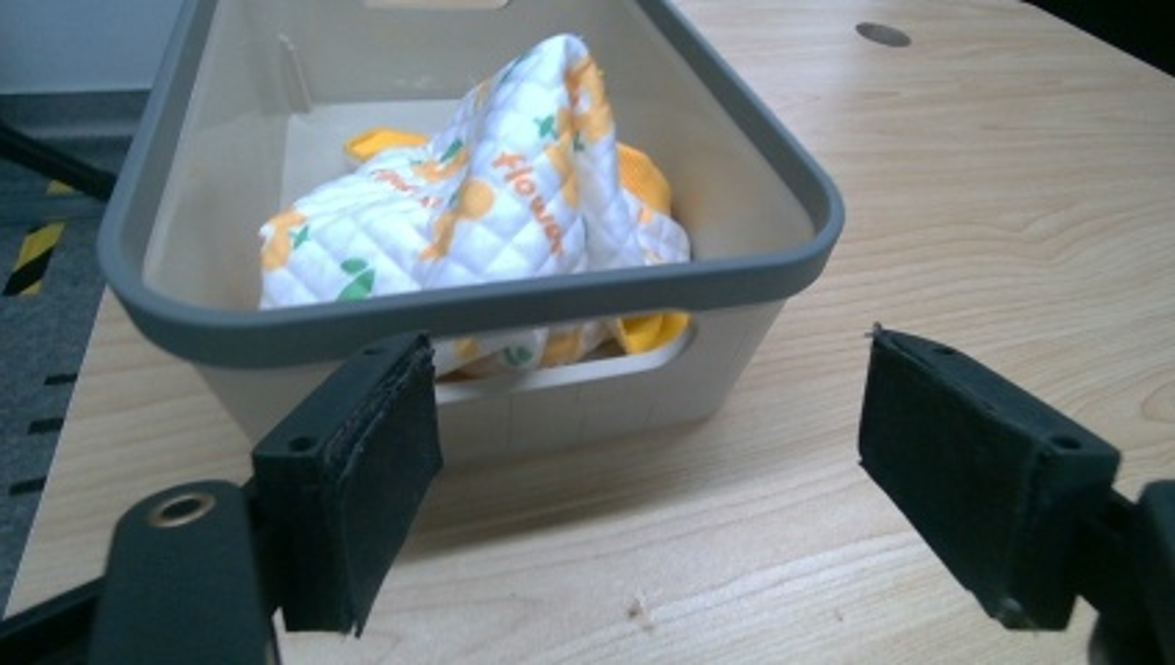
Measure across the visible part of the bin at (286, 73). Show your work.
Actual size ≈ 18.4 cm
Opposite edges: (103, 229), (838, 229)
Apparent size = 838 - 103 = 735 px
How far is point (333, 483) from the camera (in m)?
0.065
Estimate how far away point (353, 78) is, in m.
0.335
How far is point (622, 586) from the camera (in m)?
0.184
